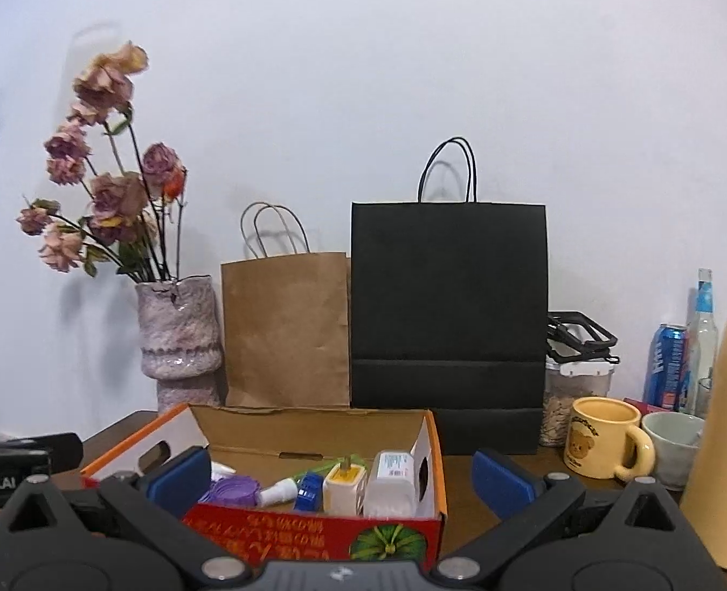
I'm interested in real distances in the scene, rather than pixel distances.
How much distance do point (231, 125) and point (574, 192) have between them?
567 mm

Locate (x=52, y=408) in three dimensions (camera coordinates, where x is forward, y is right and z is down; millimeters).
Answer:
(729, -757, 244)

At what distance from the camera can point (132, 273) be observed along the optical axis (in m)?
0.550

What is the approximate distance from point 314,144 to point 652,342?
0.645m

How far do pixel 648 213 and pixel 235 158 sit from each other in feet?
2.282

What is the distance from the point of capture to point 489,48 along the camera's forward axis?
21.75 inches

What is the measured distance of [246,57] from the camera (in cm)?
60.5

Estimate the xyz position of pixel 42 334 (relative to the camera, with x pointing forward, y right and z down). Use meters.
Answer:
(0.715, -0.748, 0.060)

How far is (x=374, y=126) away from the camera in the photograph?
58.9 centimetres

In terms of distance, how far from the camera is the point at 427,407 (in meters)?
0.493

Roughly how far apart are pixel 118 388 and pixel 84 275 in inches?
9.78

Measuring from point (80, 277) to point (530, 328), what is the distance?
2.721 feet

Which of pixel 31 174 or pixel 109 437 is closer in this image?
pixel 109 437

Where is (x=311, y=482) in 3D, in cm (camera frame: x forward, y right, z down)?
(35.2, -4.9, 17.8)

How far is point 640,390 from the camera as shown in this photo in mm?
561

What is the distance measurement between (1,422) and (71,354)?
0.485 meters

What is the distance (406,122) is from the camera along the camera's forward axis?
582 millimetres

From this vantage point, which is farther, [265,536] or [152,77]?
[152,77]

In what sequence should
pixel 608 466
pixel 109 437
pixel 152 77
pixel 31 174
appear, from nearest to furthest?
pixel 608 466 → pixel 109 437 → pixel 152 77 → pixel 31 174

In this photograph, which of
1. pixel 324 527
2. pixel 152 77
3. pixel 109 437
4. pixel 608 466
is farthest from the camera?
pixel 152 77

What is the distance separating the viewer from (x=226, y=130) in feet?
2.037

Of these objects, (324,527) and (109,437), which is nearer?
(324,527)

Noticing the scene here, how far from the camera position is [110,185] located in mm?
423
